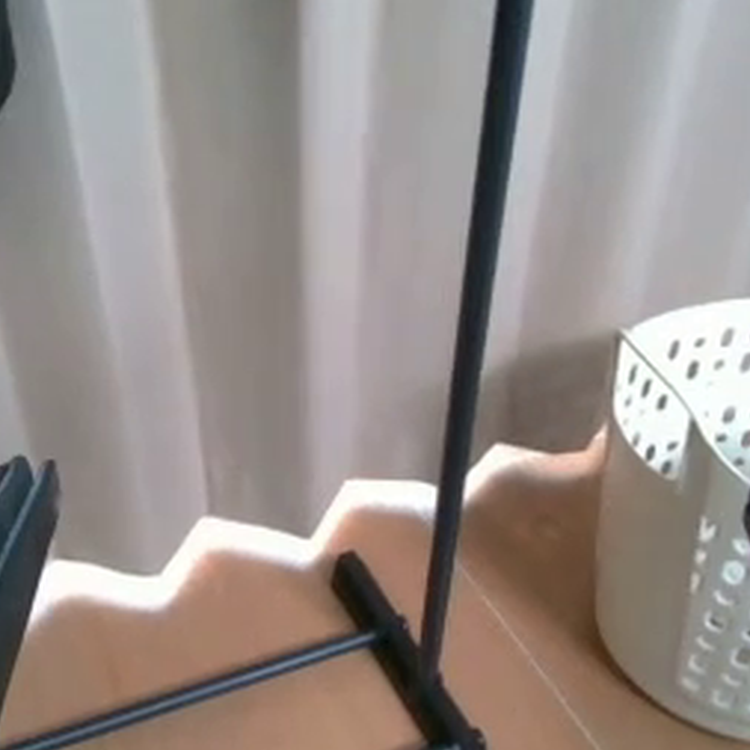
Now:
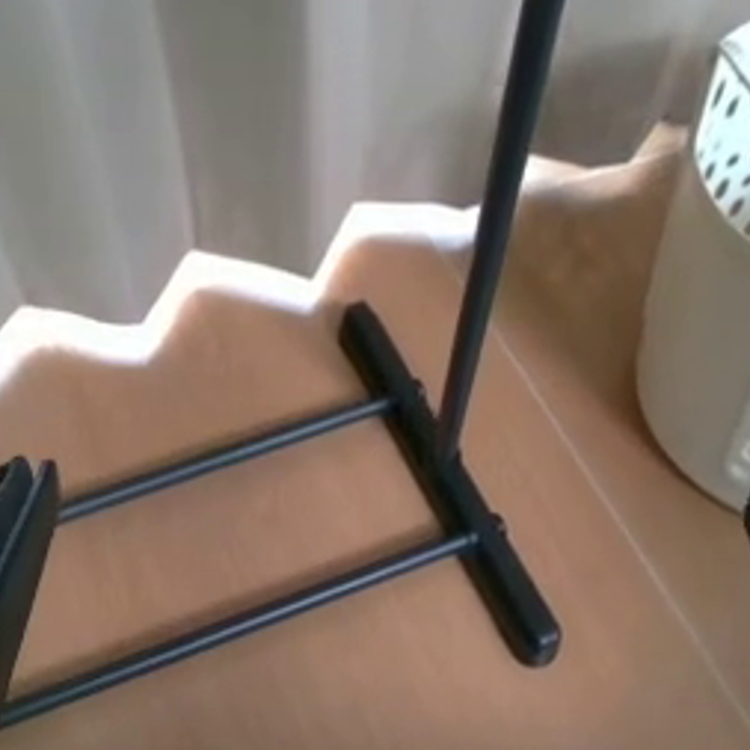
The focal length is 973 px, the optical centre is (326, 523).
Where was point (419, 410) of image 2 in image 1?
[403, 640]
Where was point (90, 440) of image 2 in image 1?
[108, 674]
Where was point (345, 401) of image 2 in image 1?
[337, 635]
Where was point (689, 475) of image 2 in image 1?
[651, 695]
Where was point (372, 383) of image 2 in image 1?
[361, 621]
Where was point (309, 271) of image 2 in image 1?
[307, 532]
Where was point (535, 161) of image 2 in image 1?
[501, 442]
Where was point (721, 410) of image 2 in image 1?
[666, 626]
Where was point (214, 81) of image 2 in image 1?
[227, 373]
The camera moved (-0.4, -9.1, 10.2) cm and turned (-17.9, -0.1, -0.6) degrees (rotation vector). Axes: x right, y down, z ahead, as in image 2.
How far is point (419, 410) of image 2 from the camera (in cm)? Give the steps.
Match in image 1: (403, 640)
Lens distortion: small
Without the rotation = (403, 640) rotated by (17.9, 0.1, 0.6) degrees = (406, 334)
Parallax in y = 334 - 410 = -76 px
Pixels from centre = 334 - 523 = -189 px
Depth = (focal length * move down - pixels from centre * move ahead) / parallax = (973 * (-9.1) - (-189) * 10.2) / (-76) = (-8854.3 - (-1927.8)) / (-76) = -6926.5 / (-76) = 91.1 cm
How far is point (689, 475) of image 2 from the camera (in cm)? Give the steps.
Match in image 1: (651, 695)
Lens distortion: small
Without the rotation = (651, 695) rotated by (17.9, 0.1, 0.6) degrees = (651, 392)
Parallax in y = 392 - 475 = -83 px
Pixels from centre = 392 - 523 = -131 px
Depth = (focal length * move down - pixels from centre * move ahead) / parallax = (973 * (-9.1) - (-131) * 10.2) / (-83) = (-8854.3 - (-1336.2)) / (-83) = -7518.1 / (-83) = 90.6 cm
